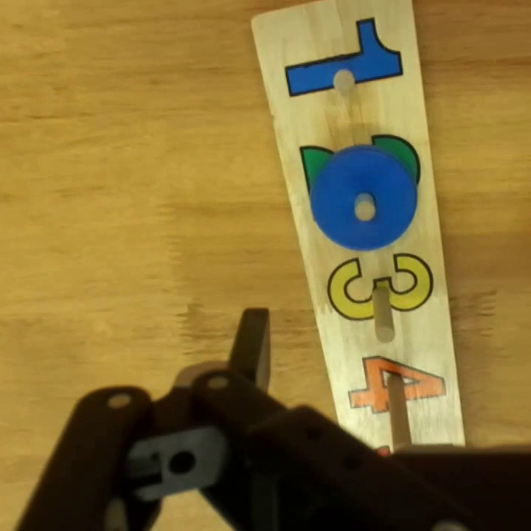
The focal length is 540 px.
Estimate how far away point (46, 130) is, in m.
0.21
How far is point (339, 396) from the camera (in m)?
0.24
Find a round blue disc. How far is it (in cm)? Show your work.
Pixel: (363, 170)
Edge pixels: (326, 162), (400, 235)
Span in the image = sqrt((400 - 326)^2 + (235 - 162)^2) = 104 px
True span ≈ 3.8 cm
Depth = focal length * true span / span in the image = 540 * 3.8 / 104 = 19.7 cm
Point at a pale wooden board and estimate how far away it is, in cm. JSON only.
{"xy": [304, 34], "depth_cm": 18.6}
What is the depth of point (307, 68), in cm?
19.0
